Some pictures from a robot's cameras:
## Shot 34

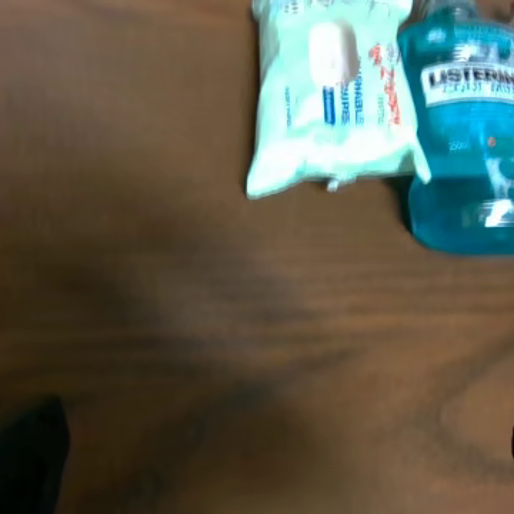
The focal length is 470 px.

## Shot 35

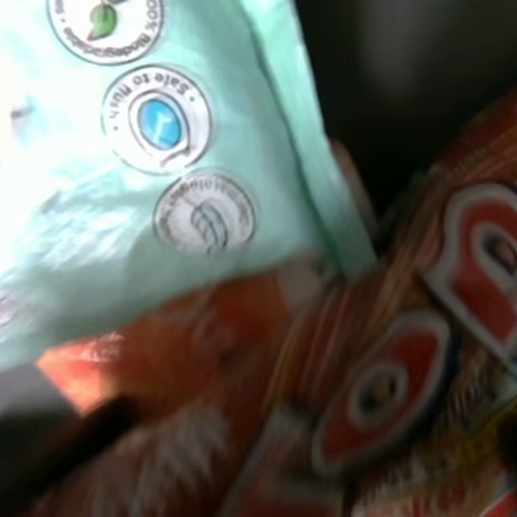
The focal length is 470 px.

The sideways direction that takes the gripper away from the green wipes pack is right.
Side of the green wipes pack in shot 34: right.
